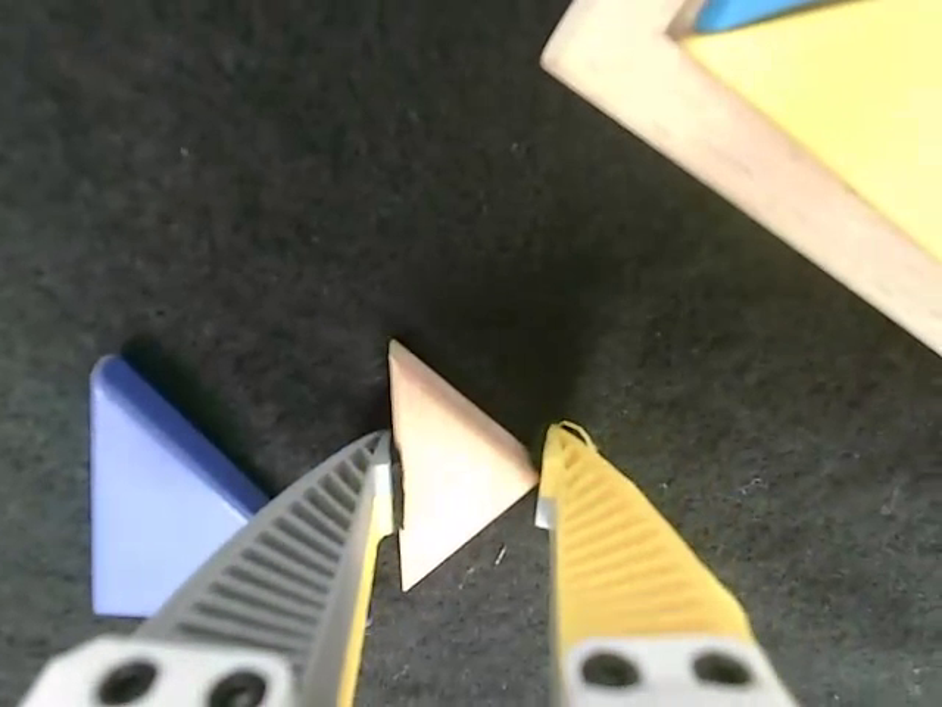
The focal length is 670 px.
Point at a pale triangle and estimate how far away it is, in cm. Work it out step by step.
Position in the image: (449, 469)
Endpoints: (401, 465), (529, 457)
Apparent size = sqrt((529 - 401)^2 + (465 - 457)^2) = 128 px
True size: about 2.2 cm
Depth = focal length * true size / apparent size = 670 * 2.2 / 128 = 11.5 cm
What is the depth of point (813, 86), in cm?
8.5
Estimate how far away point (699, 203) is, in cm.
9.8
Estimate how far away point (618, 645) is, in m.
0.075
